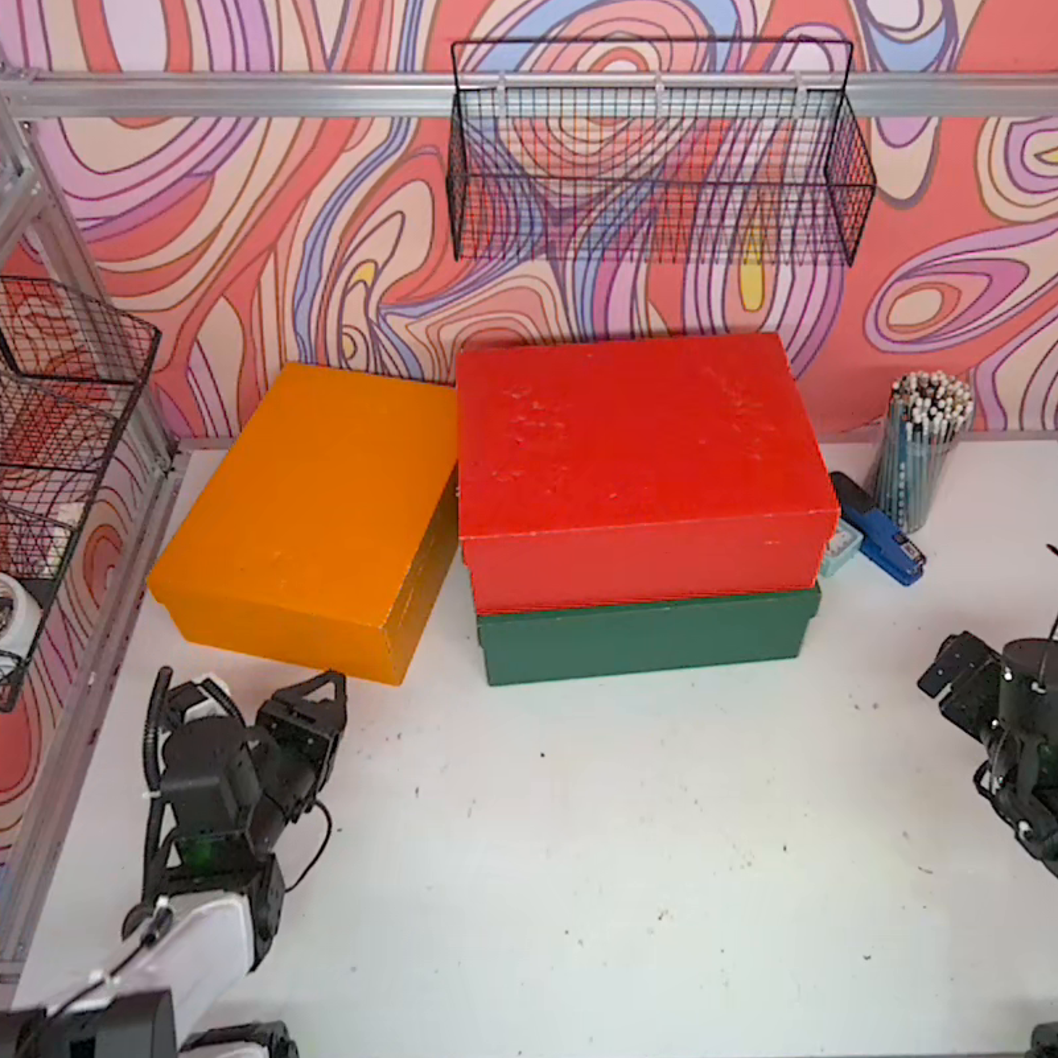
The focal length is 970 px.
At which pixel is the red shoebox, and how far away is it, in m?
(658, 470), 0.891 m
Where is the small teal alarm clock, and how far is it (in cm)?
(846, 542), 109.3 cm
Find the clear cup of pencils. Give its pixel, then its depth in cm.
(929, 411), 100.7 cm
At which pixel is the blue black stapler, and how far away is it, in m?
(877, 534), 1.092 m
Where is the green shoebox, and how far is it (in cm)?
(773, 628), 94.3 cm
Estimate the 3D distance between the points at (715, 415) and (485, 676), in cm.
35.2
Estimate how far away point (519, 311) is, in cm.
112.6
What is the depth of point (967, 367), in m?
1.192
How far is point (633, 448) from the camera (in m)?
0.919
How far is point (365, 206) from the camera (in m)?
1.026
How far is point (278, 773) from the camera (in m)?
0.764
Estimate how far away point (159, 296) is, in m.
1.097
